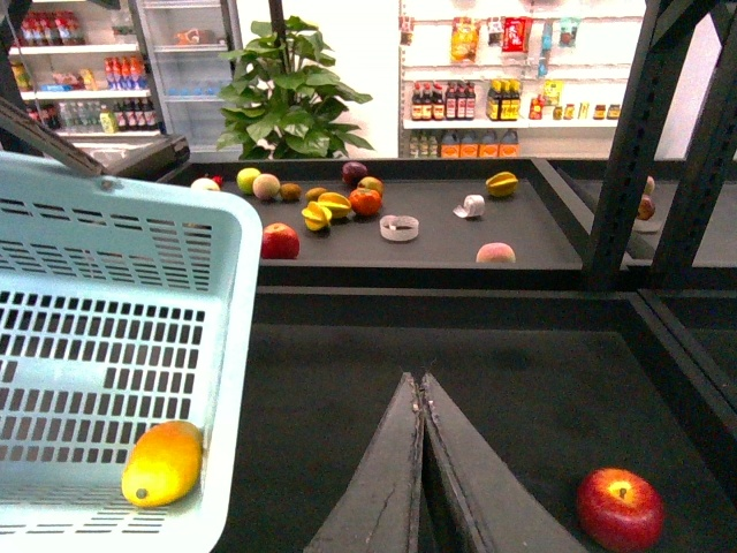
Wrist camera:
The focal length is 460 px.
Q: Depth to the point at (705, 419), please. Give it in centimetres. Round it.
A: approx. 59 cm
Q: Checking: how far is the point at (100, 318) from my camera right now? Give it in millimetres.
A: approx. 518 mm
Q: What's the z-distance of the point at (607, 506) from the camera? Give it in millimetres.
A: approx. 475 mm
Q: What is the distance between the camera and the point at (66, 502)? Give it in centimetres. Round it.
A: approx. 39 cm
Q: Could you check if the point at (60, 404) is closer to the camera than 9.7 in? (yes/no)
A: no
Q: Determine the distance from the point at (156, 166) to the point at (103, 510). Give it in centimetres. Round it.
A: approx. 130 cm
